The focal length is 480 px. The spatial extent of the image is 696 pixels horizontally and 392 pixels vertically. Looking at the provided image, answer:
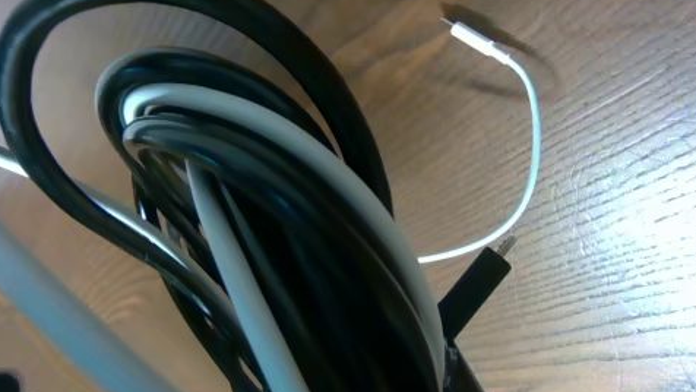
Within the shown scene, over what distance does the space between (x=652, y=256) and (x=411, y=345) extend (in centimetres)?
15.9

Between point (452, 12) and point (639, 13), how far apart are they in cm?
6.9

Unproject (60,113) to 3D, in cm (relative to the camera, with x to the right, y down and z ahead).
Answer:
(-24.5, -7.0, 42.8)

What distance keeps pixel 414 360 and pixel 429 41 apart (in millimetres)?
159

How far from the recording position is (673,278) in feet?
0.62

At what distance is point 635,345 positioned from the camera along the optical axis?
0.21m

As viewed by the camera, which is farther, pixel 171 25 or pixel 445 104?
pixel 171 25

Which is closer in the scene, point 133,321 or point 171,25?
point 171,25

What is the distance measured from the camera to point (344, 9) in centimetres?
22.3

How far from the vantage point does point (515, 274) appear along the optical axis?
0.23m

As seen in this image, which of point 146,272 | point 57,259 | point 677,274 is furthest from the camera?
point 57,259

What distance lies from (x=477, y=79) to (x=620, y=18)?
0.191ft

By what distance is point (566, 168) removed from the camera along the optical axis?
0.20 m

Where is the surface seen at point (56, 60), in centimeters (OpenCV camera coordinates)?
(-22.6, -10.5, 39.1)

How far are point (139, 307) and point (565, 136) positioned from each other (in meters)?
0.49

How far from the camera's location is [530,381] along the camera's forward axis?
25.8 cm

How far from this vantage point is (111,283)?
546 mm

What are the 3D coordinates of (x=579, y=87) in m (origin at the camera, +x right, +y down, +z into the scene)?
(0.089, -0.042, 0.178)

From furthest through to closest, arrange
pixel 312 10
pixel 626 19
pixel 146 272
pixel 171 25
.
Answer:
pixel 146 272
pixel 171 25
pixel 312 10
pixel 626 19

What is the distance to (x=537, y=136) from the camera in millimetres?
196

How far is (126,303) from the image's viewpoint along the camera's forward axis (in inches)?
21.62

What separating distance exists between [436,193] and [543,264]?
0.06 metres

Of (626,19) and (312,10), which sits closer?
(626,19)
